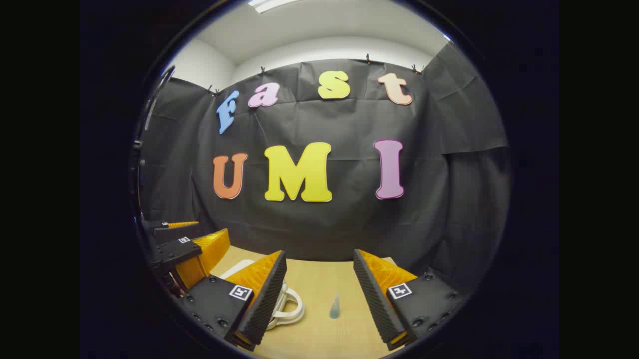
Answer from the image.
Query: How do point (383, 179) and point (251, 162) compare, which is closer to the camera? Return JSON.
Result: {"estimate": "point (383, 179)"}
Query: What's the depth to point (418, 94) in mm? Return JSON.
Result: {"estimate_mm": 758}
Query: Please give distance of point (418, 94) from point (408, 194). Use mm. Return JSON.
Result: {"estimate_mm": 792}
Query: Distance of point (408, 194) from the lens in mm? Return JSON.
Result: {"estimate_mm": 779}
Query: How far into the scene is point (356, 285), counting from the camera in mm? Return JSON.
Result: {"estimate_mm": 549}
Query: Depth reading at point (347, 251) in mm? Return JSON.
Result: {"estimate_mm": 804}
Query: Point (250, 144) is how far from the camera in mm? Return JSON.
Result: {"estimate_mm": 914}
